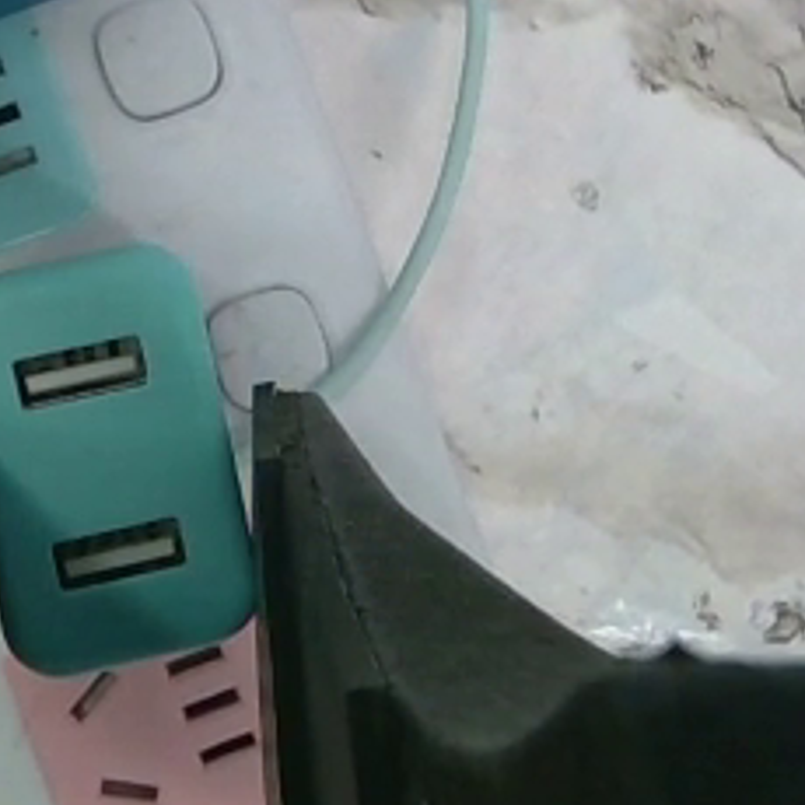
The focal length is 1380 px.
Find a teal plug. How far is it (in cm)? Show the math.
Pixel: (92, 484)
Edges: (57, 263), (143, 660)
Apparent size = sqrt((143 - 57)^2 + (660 - 263)^2) = 406 px
True size ≈ 3.9 cm
Distance from the camera = focal length * true size / apparent size = 1380 * 3.9 / 406 = 13.3 cm
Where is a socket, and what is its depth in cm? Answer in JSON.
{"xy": [180, 169], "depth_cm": 21.4}
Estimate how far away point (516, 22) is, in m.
0.22
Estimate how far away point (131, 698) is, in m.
0.21
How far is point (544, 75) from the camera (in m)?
0.22
